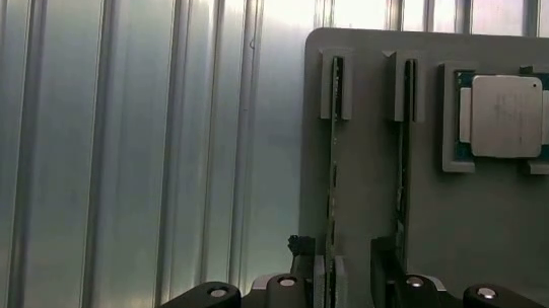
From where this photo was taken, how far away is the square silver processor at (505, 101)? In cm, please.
20.7cm.

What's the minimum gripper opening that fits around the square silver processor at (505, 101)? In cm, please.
3.8cm.

